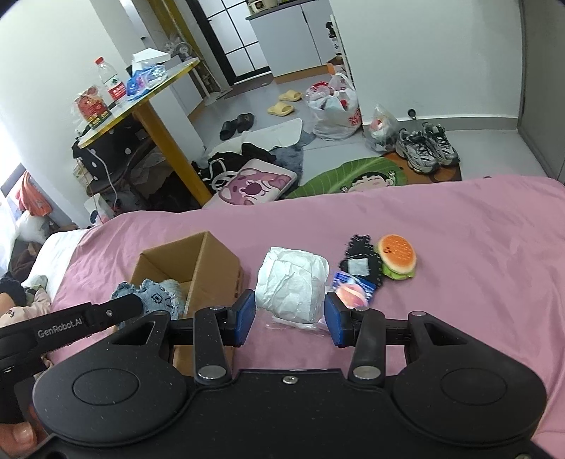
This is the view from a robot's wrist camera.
### Is the spot at pixel (x=160, y=95) nearer the camera than the spot at pixel (x=411, y=292), or is it the reverse? Reply in plain English.
The spot at pixel (x=411, y=292).

### At which pixel can you see the pink bear cushion, and how far away, in centimetres?
(x=251, y=186), 113.7 centimetres

### Where in the image can you see any box?
(x=212, y=268)

### Estimate, in the real 3D scene, the distance from the spot at pixel (x=309, y=136) to the spot at pixel (x=482, y=393). Use centimetres. Reply in plain English.
approx 151.9 centimetres

